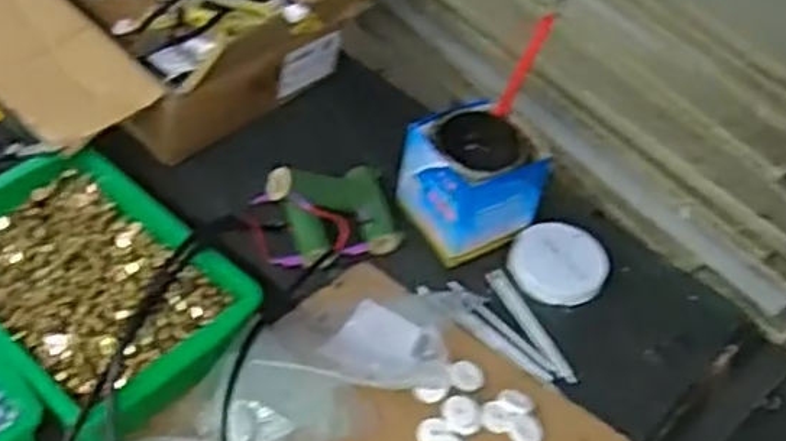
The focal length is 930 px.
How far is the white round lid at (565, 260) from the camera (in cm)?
86.5
